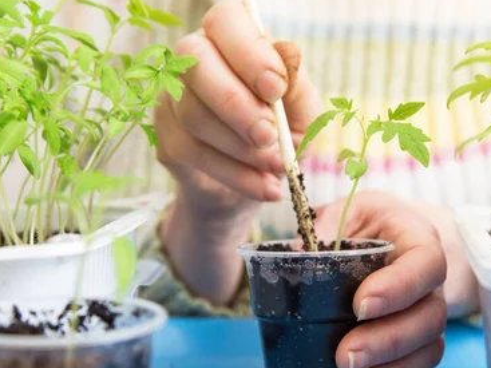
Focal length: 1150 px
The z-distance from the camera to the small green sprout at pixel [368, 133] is 53.3 cm.
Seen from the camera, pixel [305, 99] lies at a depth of 64.7 cm.
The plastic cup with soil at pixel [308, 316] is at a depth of 55.6 cm.
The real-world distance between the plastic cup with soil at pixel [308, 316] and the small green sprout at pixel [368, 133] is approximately 9.3 cm.
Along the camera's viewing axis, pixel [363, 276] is 55.9 cm out.
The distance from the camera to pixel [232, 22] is 62.9 cm.
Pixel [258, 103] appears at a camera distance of 62.0 cm.
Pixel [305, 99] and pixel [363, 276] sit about 13.3 cm from each other.
